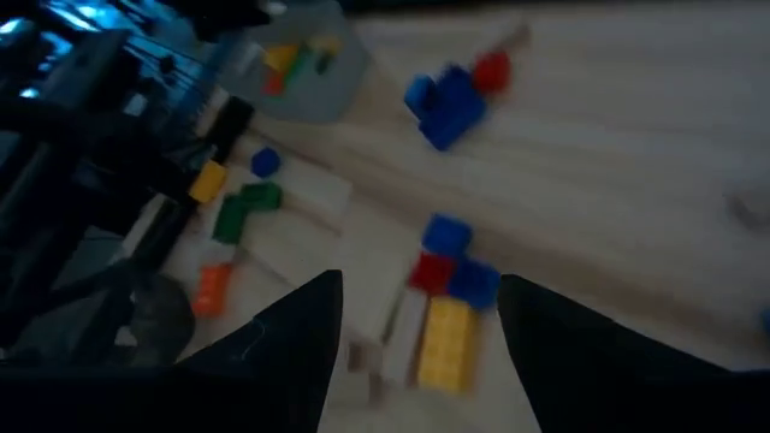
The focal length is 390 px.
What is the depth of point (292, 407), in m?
0.07
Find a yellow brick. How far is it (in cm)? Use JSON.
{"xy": [207, 185], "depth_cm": 60.8}
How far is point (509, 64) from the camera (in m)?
0.39
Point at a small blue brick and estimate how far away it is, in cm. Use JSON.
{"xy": [448, 235], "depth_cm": 33.3}
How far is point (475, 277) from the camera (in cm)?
30.2
